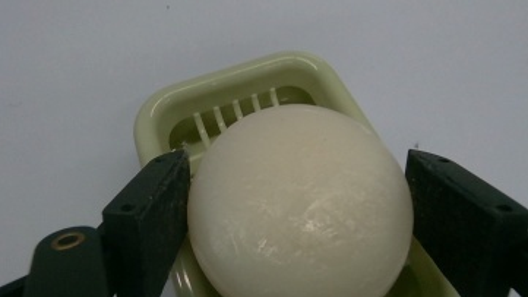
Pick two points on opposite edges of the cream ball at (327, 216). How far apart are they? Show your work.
Physical span ≈ 5.7 cm
Edges: (187, 216), (411, 216)
Apparent span = 411 - 187 = 224 px
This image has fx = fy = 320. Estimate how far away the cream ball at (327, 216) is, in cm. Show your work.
Depth = focal length · physical span / apparent span = 320 · 5.7 / 224 = 8.1 cm
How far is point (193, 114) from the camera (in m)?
0.132
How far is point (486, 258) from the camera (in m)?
0.066
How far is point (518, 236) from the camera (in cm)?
6.4
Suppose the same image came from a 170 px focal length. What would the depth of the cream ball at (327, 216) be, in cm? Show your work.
Depth = focal length · physical span / apparent span = 170 · 5.7 / 224 = 4.3 cm
